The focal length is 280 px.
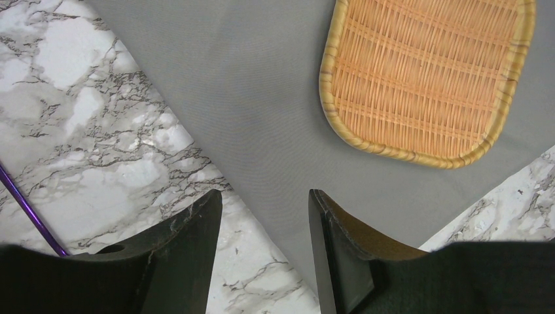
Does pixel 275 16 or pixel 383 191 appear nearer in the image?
pixel 275 16

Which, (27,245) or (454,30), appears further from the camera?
(454,30)

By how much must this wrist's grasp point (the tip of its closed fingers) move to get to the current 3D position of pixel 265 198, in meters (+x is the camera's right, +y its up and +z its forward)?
(-0.006, -0.015, 0.104)

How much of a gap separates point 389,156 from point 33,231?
0.994 feet

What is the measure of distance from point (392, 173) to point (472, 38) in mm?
150

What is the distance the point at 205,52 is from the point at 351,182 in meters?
0.173

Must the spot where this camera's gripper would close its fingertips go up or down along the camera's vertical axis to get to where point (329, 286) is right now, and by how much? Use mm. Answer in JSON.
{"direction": "down", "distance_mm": 24}

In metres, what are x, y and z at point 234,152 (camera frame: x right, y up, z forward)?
(-0.038, 0.006, 0.240)

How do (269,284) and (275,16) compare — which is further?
(269,284)

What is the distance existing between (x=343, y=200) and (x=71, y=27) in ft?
0.861

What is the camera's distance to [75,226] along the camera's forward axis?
0.230m

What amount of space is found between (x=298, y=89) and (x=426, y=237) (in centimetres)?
20.9

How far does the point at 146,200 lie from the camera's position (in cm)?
24.0

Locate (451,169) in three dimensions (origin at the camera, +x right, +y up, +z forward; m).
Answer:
(0.168, -0.009, 0.275)

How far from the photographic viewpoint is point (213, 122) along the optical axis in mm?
232

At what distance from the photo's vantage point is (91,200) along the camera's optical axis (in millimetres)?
230

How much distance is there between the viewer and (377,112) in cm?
25.4

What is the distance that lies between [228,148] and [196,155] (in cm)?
3.0

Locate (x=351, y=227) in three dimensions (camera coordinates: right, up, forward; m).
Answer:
(0.023, -0.022, 0.093)

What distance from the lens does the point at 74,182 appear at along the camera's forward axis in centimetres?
22.5

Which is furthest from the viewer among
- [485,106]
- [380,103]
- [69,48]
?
[485,106]

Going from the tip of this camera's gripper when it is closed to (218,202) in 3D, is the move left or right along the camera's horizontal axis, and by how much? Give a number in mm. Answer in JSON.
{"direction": "left", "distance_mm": 23}

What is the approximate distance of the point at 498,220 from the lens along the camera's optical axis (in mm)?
339

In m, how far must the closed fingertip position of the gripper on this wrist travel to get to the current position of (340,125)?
0.114

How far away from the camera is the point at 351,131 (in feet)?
0.788

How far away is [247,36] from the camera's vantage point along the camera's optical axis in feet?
0.745

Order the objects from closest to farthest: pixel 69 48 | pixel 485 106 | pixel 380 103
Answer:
pixel 69 48, pixel 380 103, pixel 485 106
